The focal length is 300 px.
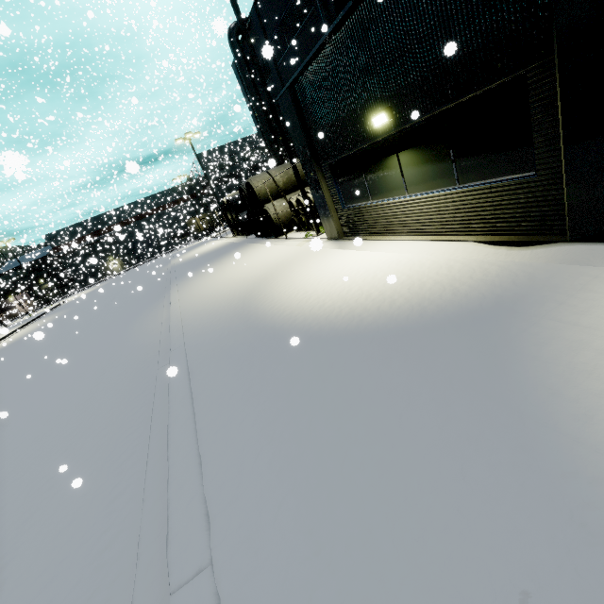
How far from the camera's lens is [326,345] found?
4.36 m

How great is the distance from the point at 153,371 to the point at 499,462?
21.7 ft

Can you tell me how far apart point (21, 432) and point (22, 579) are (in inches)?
185

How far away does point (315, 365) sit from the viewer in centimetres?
401

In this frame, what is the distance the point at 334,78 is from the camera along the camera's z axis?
7719 mm

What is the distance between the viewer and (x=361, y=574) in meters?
1.81

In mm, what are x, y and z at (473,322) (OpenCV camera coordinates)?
(2023, 240, 3566)

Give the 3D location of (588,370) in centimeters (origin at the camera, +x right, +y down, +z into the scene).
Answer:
(233, 56, 246)

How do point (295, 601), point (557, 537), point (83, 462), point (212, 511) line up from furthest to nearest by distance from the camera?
point (83, 462) → point (212, 511) → point (295, 601) → point (557, 537)

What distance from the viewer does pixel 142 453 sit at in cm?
417

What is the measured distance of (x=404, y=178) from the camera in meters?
7.44

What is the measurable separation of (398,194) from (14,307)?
7469cm

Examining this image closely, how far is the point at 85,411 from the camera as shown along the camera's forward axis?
20.2 ft

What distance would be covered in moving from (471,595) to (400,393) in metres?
1.57

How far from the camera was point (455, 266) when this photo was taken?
5090 millimetres

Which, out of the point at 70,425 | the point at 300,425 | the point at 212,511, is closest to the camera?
the point at 212,511

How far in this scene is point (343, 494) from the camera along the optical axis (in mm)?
2309

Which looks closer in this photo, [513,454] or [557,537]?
[557,537]

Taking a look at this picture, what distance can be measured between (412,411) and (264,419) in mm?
1629

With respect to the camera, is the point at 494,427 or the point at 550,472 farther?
the point at 494,427

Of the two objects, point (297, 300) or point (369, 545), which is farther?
point (297, 300)

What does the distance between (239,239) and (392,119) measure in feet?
70.9

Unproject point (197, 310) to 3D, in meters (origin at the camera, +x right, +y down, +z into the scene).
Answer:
(-3.10, 0.27, 8.98)
